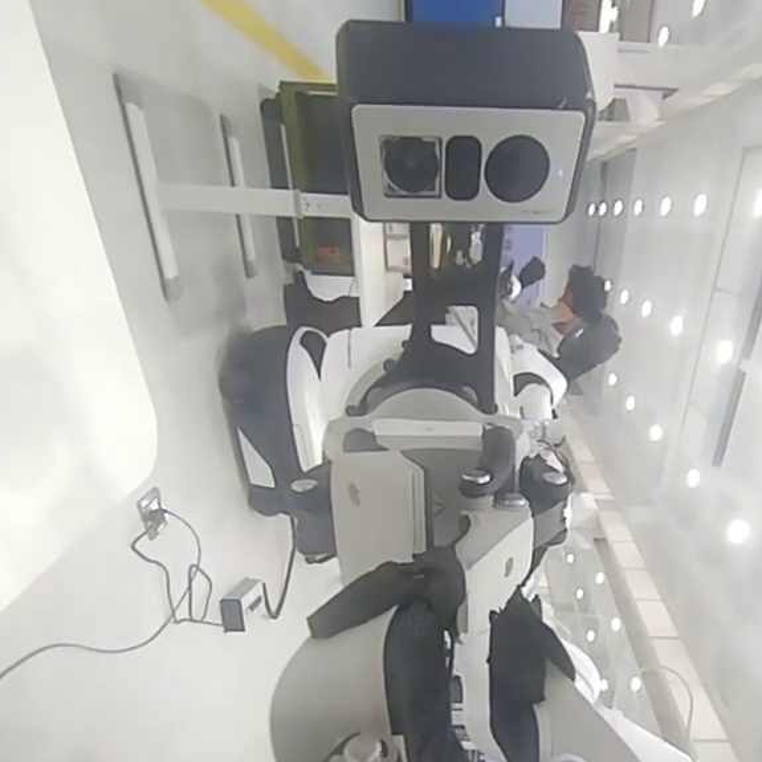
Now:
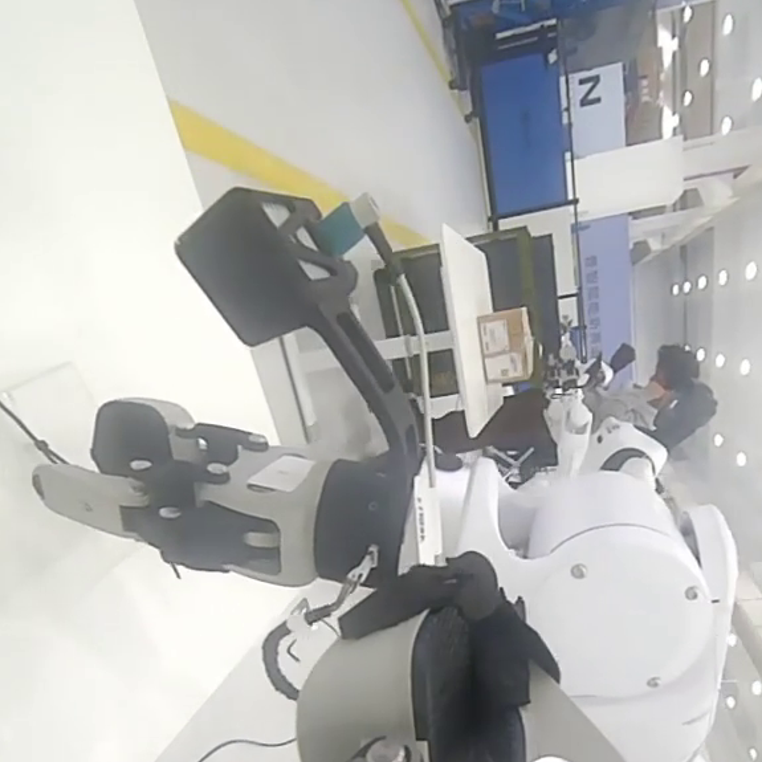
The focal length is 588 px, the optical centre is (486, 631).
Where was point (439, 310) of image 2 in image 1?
[337, 169]
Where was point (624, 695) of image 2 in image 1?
hidden
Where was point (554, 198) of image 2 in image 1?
hidden
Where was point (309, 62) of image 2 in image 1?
out of view
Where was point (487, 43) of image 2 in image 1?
out of view
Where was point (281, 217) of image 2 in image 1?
moved
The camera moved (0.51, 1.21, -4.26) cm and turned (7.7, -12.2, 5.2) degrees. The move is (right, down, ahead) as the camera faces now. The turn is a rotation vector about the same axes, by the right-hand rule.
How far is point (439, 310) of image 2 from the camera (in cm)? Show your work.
Same point in image 1: (337, 169)
Lens distortion: small
Without the rotation = (337, 169) rotated by (-7.7, 12.2, -5.2) degrees = (440, 306)
Parallax in y = 306 - 310 = -4 px, too small to triangulate
Estimated depth ~ 277.9 cm
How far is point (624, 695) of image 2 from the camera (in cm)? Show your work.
Same point in image 1: hidden, so can't triangulate
Estimated depth ~ 26.1 cm
